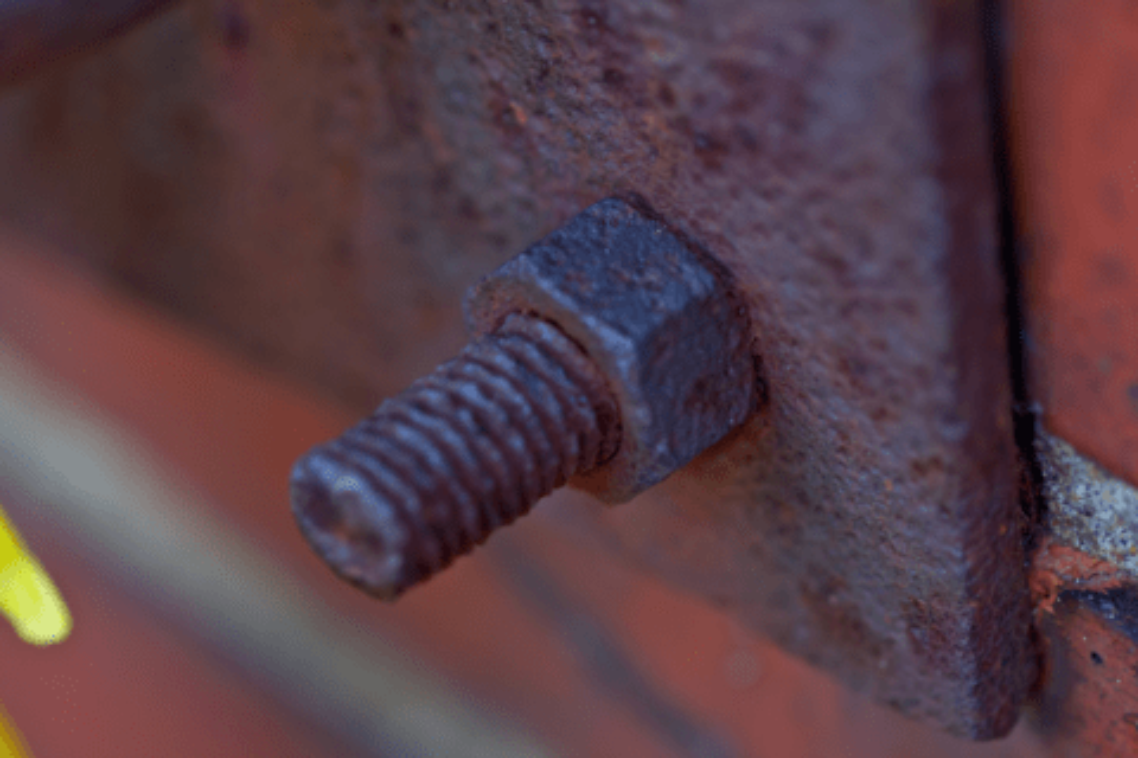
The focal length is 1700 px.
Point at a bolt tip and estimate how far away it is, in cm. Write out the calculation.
Position in the image: (349, 524)
Endpoints: (302, 458), (399, 593)
Size in the image = sqrt((399 - 302)^2 + (593 - 458)^2) = 166 px
Actual size ≈ 1.1 cm
Depth = focal length * actual size / size in the image = 1700 * 1.1 / 166 = 11.3 cm
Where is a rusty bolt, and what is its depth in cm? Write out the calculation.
Position in the image: (539, 399)
Endpoints: (316, 545), (724, 275)
Size in the image = sqrt((724 - 316)^2 + (545 - 275)^2) = 489 px
Actual size ≈ 3.5 cm
Depth = focal length * actual size / size in the image = 1700 * 3.5 / 489 = 12.2 cm
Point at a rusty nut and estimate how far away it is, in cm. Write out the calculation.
Position in the image: (636, 335)
Endpoints: (560, 228), (714, 441)
Size in the image = sqrt((714 - 560)^2 + (441 - 228)^2) = 263 px
Actual size ≈ 1.9 cm
Depth = focal length * actual size / size in the image = 1700 * 1.9 / 263 = 12.3 cm
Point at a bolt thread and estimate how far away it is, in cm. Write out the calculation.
Position in the image: (456, 455)
Endpoints: (316, 548), (596, 368)
Size in the image = sqrt((596 - 316)^2 + (548 - 368)^2) = 333 px
Actual size ≈ 2.3 cm
Depth = focal length * actual size / size in the image = 1700 * 2.3 / 333 = 11.7 cm
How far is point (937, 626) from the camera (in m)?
0.128
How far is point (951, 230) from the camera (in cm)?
10.7
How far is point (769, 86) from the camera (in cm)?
11.1
